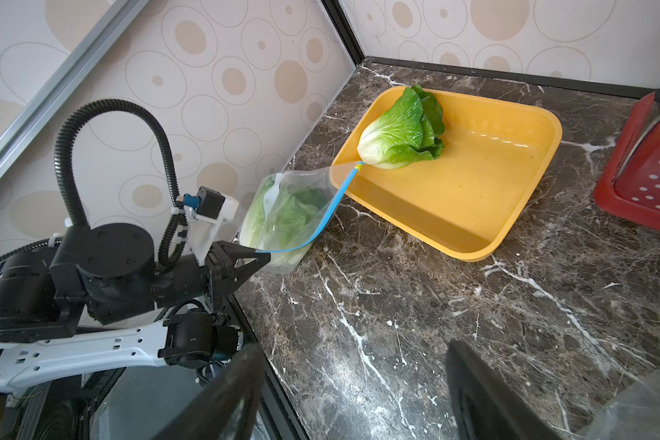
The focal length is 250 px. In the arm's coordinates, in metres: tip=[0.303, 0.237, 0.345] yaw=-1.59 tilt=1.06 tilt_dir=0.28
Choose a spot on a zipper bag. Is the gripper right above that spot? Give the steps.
Zipper bag: pixel (285, 213)
Where the gripper would land: (466, 367)
Offset right in the picture ≈ -0.278 m
Offset up in the picture ≈ 0.247 m
Picture right, in the arm's axes = (cos(yaw), sin(yaw)) = (cos(-1.59), sin(-1.59)) = (-0.019, -1.000)
Picture up, in the arm's axes = (-sin(yaw), cos(yaw)) = (1.000, -0.019)
Move = offset right * picture right + offset up * picture up = -0.278 * (-0.019, -1.000) + 0.247 * (1.000, -0.019) = (0.252, 0.273) m
Goal = tip + move = (0.303, 0.237) + (0.252, 0.273) = (0.555, 0.510) m
Length of the move = sqrt(0.252^2 + 0.273^2) = 0.372 m
Lined up (within 0.02 m)? 0.372 >= 0.02, so no
